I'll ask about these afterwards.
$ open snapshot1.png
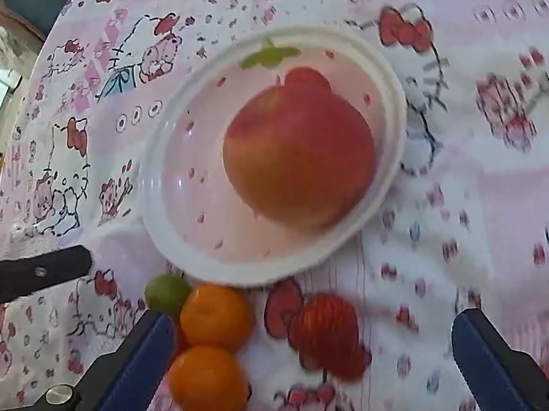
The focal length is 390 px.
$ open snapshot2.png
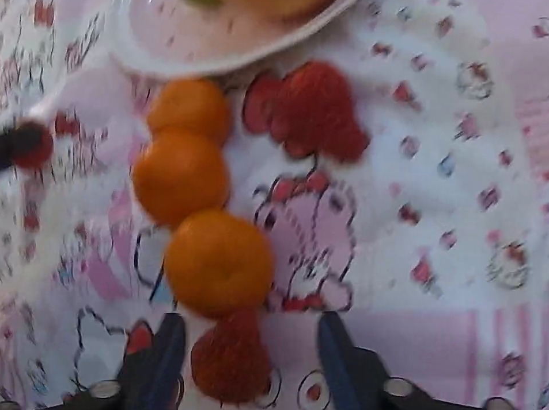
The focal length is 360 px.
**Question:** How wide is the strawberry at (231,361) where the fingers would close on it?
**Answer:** 3.0 centimetres

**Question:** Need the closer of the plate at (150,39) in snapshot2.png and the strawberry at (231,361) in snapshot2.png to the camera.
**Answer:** The strawberry is closest.

